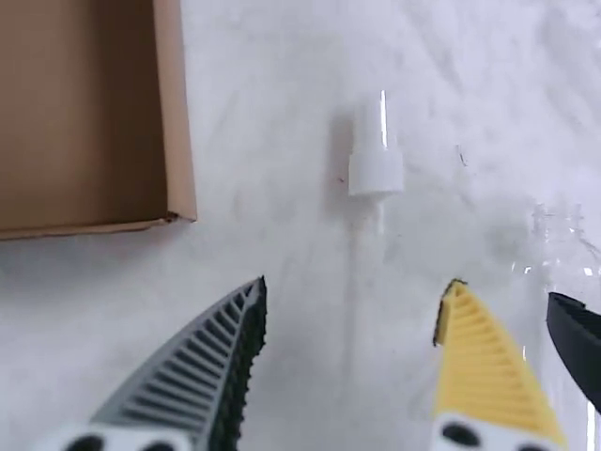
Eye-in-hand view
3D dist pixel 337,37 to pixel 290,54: 0.024 metres
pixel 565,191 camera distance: 0.211 metres
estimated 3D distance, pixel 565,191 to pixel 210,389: 0.200 metres
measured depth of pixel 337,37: 0.195 metres
